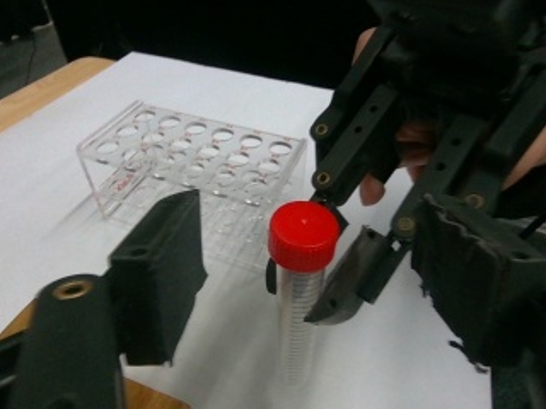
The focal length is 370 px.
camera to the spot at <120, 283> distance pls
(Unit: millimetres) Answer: 76 mm
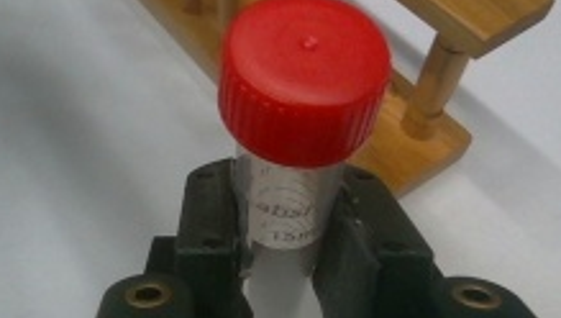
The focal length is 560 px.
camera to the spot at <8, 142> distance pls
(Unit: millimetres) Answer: 239 mm
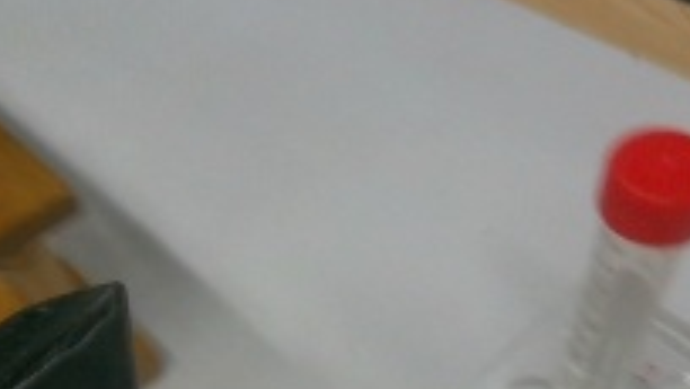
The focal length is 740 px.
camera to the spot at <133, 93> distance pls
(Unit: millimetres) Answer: 384 mm
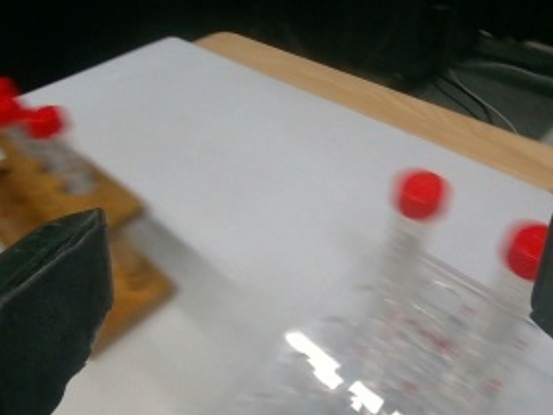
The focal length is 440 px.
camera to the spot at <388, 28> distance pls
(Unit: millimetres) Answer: 1449 mm
